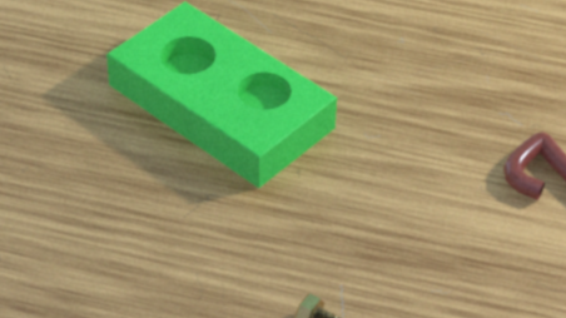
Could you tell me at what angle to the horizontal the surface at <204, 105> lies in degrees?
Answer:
0 degrees
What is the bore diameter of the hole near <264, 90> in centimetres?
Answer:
2cm
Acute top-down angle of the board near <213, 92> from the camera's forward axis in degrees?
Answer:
49 degrees
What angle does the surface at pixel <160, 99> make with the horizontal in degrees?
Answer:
89 degrees
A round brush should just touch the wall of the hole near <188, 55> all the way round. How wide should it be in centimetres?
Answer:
2cm
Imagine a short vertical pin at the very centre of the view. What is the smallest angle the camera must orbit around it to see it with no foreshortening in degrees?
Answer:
46 degrees
